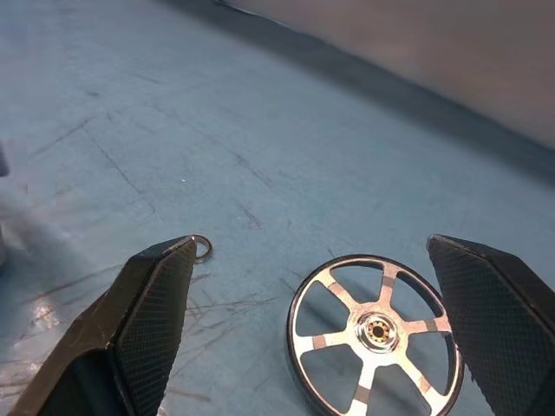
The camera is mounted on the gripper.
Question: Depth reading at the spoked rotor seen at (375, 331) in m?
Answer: ~0.16m

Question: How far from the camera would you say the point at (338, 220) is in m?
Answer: ~0.26m

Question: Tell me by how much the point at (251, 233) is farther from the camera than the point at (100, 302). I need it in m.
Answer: ~0.17m

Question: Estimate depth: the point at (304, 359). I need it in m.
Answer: ~0.17m

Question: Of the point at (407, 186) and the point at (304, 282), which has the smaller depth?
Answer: the point at (304, 282)

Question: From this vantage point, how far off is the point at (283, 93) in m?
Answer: ~0.41m

